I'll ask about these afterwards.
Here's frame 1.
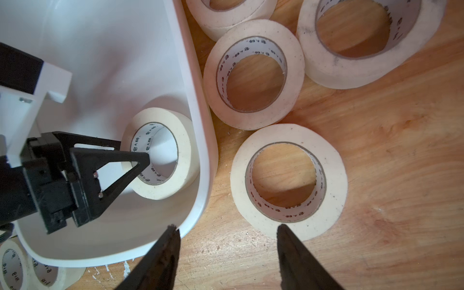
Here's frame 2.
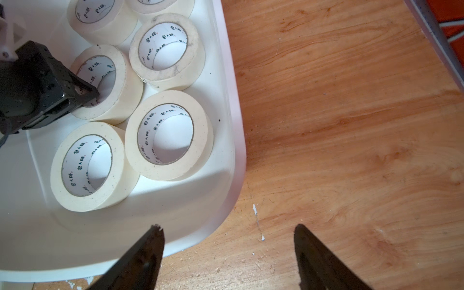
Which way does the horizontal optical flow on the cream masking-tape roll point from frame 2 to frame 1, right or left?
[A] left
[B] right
[B]
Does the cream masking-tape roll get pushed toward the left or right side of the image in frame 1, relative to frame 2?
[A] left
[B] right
[B]
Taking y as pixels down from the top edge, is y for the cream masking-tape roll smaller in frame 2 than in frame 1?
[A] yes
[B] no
[B]
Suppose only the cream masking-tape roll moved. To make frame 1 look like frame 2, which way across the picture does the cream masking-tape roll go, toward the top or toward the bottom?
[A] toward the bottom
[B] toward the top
[A]
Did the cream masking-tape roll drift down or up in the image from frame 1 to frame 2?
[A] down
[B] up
[A]
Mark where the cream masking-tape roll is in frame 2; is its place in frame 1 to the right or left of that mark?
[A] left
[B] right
[B]
